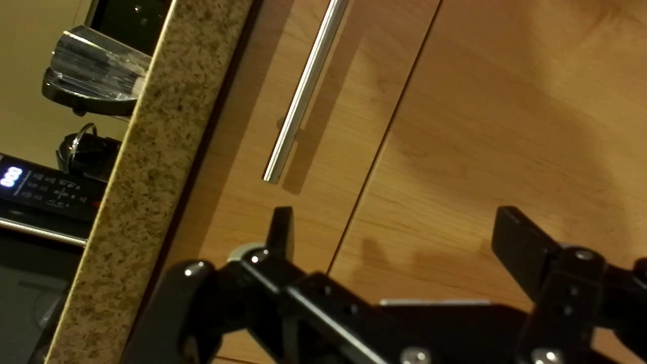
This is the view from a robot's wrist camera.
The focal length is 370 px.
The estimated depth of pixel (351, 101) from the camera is 0.281 meters.
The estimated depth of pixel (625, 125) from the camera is 0.360 meters.
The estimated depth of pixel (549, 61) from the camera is 0.323 meters.
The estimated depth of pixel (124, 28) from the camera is 3.923 meters.
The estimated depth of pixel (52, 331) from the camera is 0.579 meters.
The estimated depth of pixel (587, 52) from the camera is 0.333 meters.
